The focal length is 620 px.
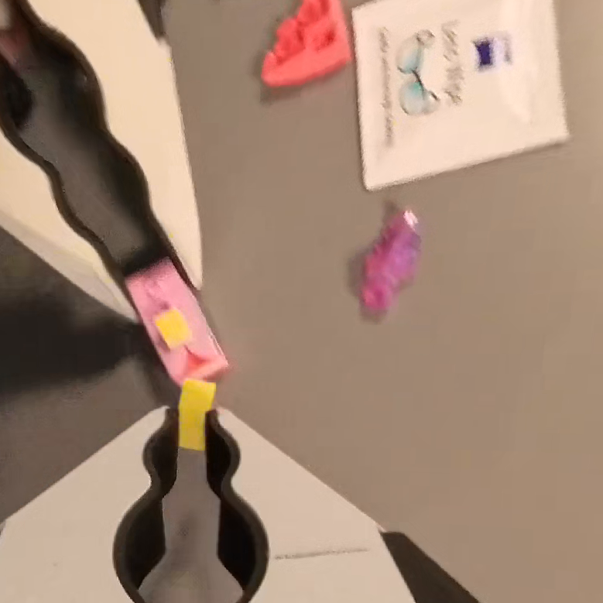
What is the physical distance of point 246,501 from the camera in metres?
0.097

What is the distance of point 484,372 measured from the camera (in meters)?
0.174

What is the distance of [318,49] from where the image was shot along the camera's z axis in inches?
8.64

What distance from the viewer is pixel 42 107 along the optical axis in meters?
0.251

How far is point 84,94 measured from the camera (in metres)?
0.246

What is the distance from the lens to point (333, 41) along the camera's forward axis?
22.0 centimetres

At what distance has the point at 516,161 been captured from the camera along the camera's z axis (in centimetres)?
19.3

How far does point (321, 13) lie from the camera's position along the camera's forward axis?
8.74 inches
